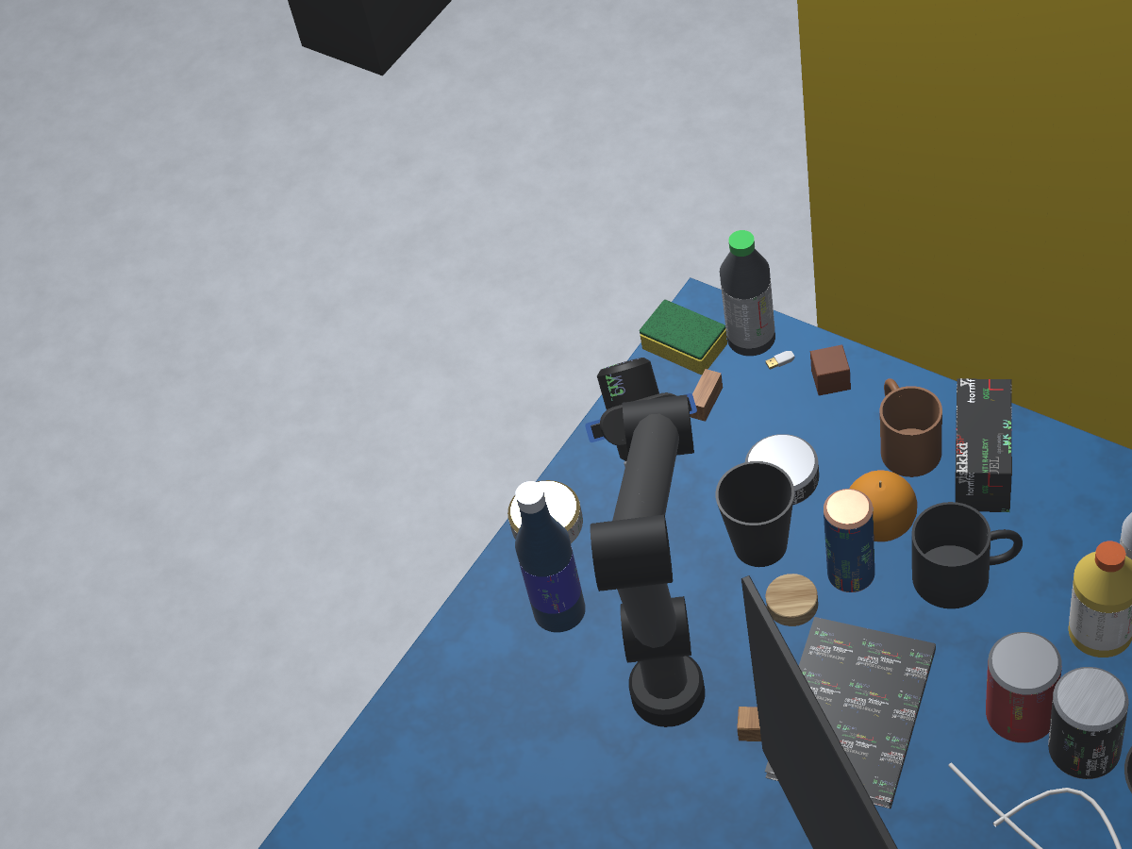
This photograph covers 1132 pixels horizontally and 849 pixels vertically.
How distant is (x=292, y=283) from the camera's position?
3658 millimetres

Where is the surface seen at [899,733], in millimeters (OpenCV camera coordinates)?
(353, 327, 2208)

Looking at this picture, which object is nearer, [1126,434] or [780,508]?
[780,508]

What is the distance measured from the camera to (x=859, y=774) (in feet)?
7.170

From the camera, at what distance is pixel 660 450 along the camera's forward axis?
6.726 ft

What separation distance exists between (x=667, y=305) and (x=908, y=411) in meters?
0.339

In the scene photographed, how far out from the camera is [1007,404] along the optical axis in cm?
237.4

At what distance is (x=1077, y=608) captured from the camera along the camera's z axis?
2205 millimetres

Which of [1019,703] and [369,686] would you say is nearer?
[1019,703]

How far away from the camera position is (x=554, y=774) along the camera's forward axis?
2.251 meters

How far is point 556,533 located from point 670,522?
230mm

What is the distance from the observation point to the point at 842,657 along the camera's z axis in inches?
89.49

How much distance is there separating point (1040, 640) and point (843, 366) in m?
0.474

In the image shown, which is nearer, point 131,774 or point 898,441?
point 898,441

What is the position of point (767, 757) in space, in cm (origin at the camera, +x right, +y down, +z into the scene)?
(20.0, 33.1, 207.7)

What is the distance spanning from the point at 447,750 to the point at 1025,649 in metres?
0.631

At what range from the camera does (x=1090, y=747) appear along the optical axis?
210.6cm
